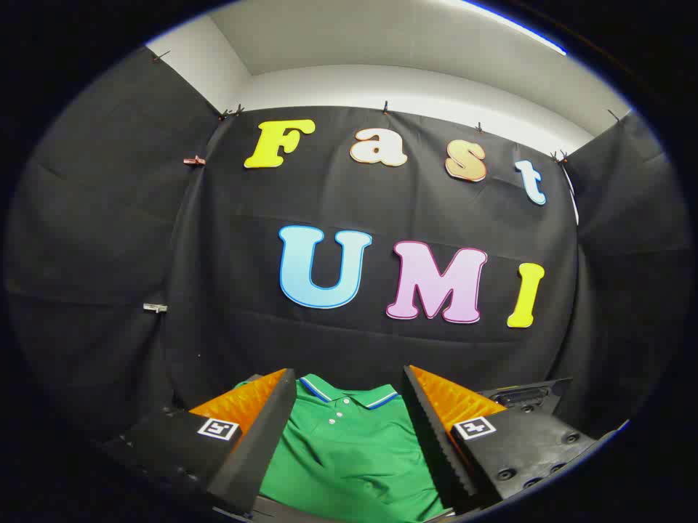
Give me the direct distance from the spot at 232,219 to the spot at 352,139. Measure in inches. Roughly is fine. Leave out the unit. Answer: 25
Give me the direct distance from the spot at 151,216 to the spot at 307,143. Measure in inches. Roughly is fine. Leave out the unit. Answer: 29
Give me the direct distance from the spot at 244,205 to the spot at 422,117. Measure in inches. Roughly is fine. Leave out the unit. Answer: 37
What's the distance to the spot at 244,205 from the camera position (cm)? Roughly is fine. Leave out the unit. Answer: 86
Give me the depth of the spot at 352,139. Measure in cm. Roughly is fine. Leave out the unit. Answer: 90
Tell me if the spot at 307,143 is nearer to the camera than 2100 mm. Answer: Yes
